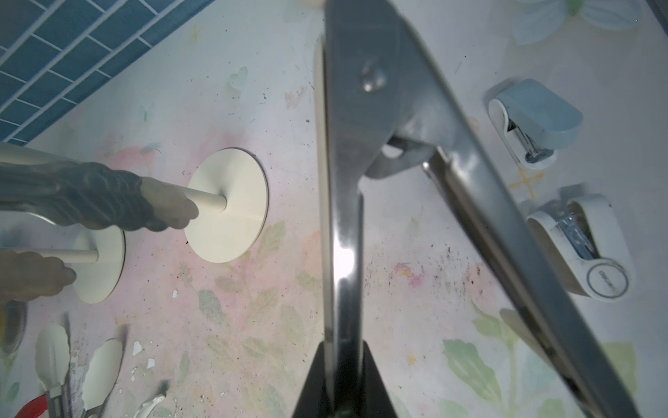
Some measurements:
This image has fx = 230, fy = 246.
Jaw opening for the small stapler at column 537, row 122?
6.0 centimetres
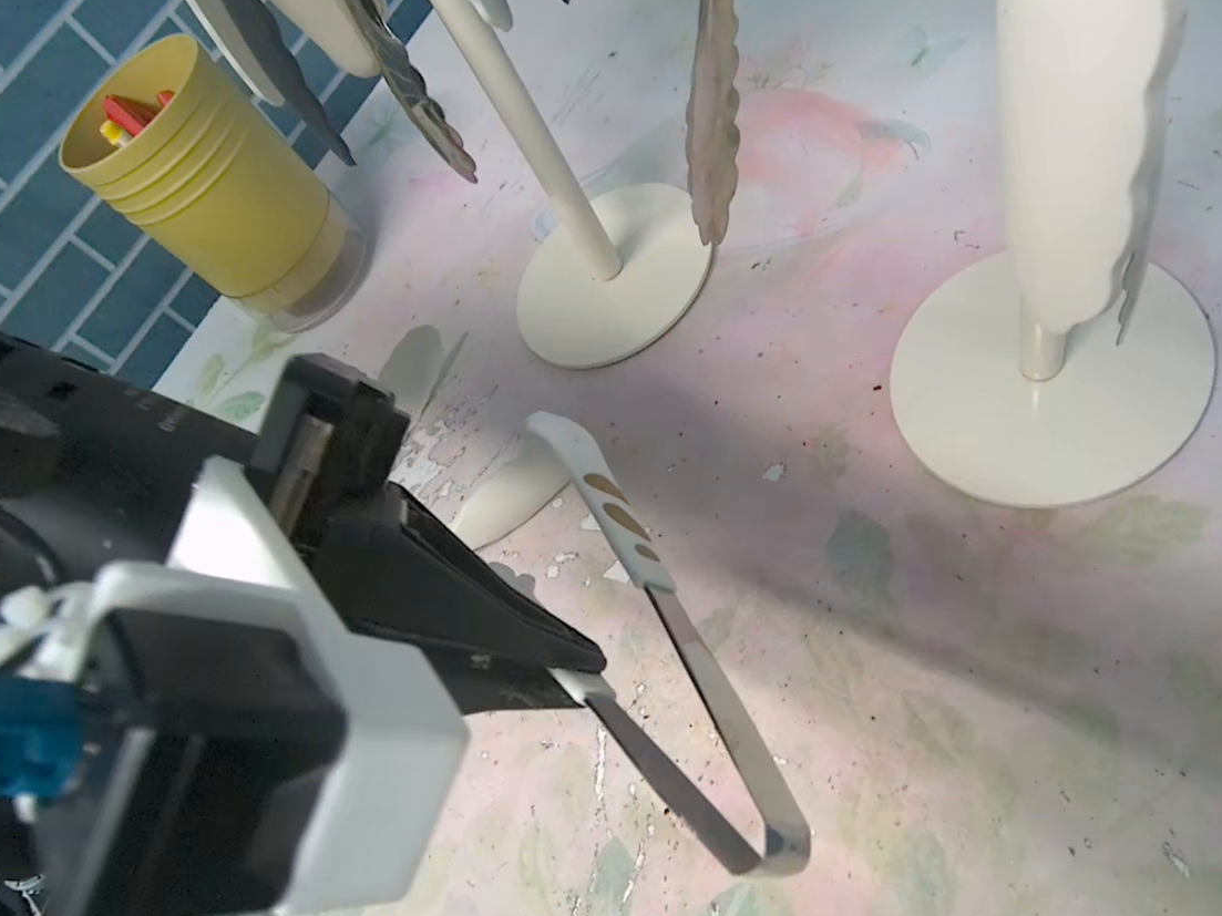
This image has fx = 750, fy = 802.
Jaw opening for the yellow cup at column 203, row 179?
10.7 centimetres
